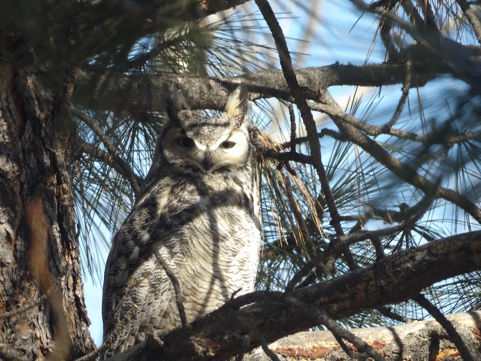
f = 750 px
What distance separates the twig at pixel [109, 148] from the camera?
114.9 centimeters.
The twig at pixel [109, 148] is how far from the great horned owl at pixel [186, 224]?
Just about 16.9 centimeters.
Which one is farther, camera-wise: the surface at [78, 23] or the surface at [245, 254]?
The surface at [245, 254], I'd say.
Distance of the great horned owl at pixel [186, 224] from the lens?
It's roughly 118.2 centimeters from the lens.
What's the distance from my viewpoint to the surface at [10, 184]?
Its depth is about 106.2 centimeters.
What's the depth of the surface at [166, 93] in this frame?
Maybe 130.8 centimeters.
